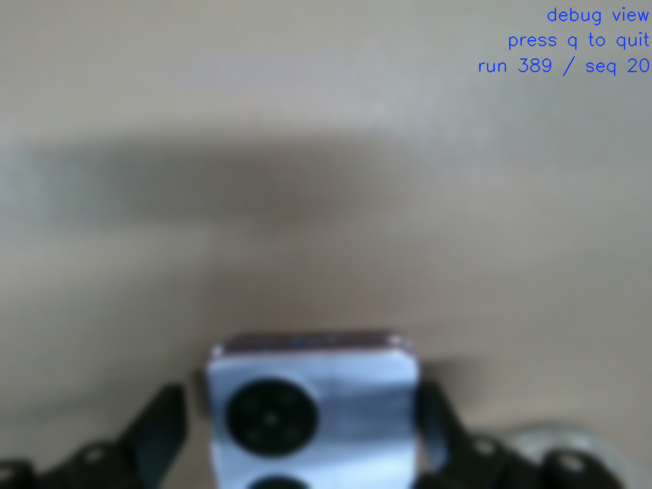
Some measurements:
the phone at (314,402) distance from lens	141 mm
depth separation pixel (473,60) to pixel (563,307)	21 mm
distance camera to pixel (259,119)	130 mm
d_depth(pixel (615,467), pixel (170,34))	43 mm
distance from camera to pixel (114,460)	101 mm
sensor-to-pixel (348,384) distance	142 mm
